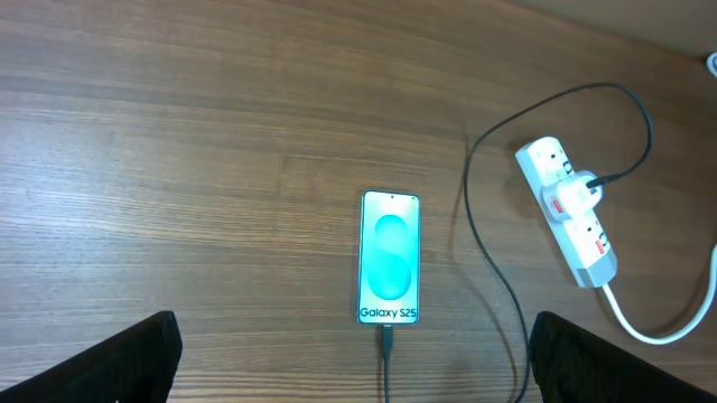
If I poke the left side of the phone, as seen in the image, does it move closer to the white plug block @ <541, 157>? yes
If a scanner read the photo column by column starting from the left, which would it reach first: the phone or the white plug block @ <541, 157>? the phone
